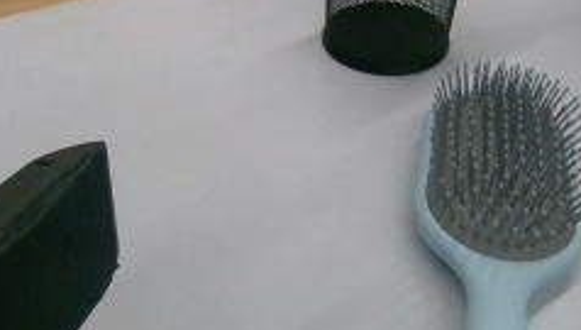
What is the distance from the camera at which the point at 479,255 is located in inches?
8.14

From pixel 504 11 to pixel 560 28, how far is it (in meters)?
0.041

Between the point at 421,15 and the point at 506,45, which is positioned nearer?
the point at 421,15

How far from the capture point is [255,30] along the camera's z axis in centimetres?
35.9

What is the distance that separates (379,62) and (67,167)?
25.7 centimetres

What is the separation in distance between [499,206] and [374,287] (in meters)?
0.059

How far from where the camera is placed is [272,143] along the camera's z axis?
10.92 inches

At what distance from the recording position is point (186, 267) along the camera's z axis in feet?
0.736

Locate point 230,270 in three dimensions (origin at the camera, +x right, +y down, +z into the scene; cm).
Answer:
(-2.5, 4.3, 22.3)

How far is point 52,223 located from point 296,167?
0.636ft

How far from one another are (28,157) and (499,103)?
23.8cm

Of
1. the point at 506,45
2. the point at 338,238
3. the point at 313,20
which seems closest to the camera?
the point at 338,238

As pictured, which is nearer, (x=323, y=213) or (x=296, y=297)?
(x=296, y=297)

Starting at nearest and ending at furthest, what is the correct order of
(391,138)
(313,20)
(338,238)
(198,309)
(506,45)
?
(198,309) → (338,238) → (391,138) → (506,45) → (313,20)

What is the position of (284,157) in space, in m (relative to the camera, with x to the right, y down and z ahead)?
(-0.003, -0.004, 0.270)

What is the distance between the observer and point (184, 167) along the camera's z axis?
0.873ft

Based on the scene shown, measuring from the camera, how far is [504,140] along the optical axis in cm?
23.3

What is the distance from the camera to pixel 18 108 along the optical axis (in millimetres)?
302

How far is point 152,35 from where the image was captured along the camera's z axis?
35.5 centimetres

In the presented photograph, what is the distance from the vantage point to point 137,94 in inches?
12.20

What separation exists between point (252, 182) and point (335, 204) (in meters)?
0.042

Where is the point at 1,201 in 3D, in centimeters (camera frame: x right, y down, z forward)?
(-3.9, 0.5, 7.2)

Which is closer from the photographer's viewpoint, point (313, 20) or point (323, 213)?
point (323, 213)
